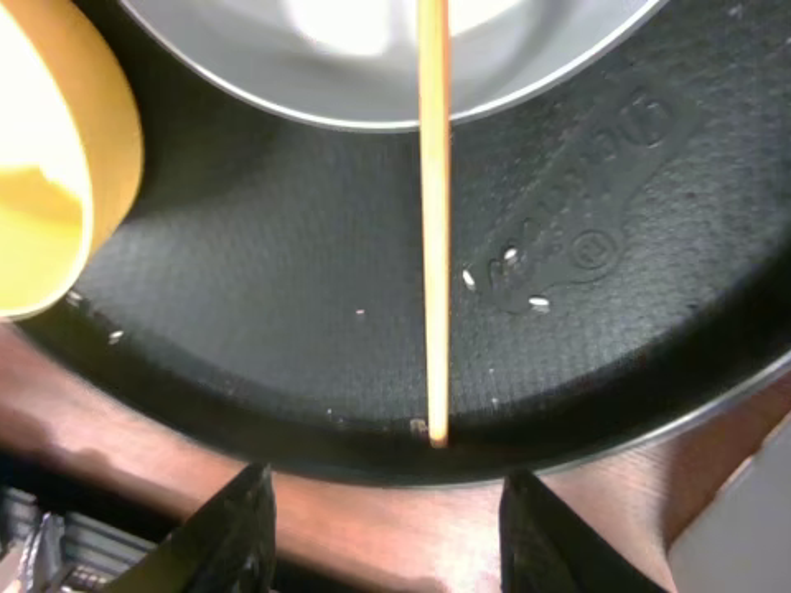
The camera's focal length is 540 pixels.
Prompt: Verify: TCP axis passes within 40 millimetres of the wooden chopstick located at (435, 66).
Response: nope

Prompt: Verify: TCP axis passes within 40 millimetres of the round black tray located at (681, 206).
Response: nope

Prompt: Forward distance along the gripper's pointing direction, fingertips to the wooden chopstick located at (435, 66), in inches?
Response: Roughly 3.3 inches ahead of the tips.

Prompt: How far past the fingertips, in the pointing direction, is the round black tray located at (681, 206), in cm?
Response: Approximately 8.7 centimetres.

